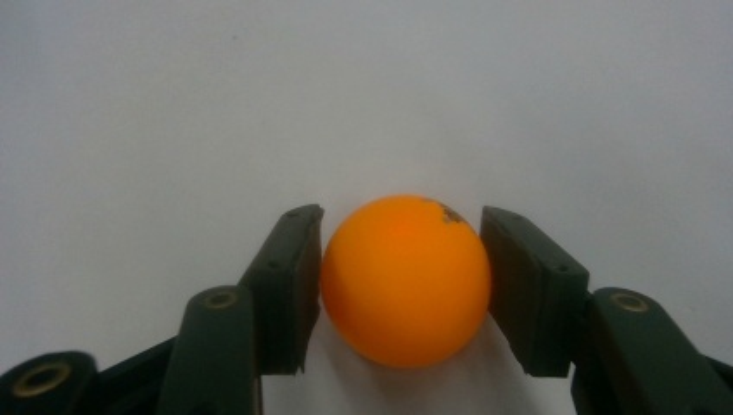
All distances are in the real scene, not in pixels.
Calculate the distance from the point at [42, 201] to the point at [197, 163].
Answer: The Euclidean distance from the point at [42, 201] to the point at [197, 163] measures 5.7 centimeters.
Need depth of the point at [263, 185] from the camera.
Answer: From where the picture was taken, the point at [263, 185] is about 13.1 centimeters away.
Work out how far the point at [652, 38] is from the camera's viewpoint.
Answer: From the viewpoint of this photo, the point at [652, 38] is 14.3 centimeters away.
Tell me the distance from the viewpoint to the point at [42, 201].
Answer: The point at [42, 201] is at a depth of 13.4 centimeters.
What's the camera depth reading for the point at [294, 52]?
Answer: The estimated depth of the point at [294, 52] from the camera is 15.3 centimeters.
